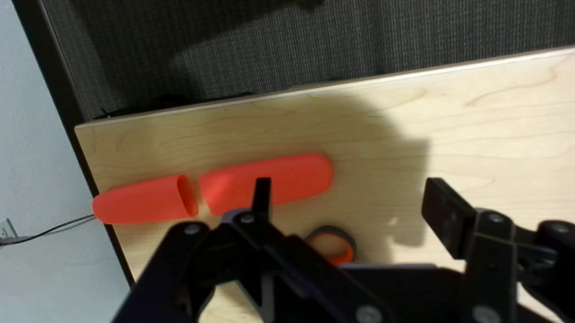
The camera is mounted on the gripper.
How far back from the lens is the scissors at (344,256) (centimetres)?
roughly 30.3 cm
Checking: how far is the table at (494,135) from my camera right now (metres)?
roughly 0.246 m
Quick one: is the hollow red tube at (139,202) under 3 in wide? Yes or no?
yes
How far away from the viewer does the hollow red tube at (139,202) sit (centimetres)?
roughly 30.9 cm
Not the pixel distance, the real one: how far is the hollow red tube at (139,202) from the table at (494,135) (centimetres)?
roughly 30.6 cm
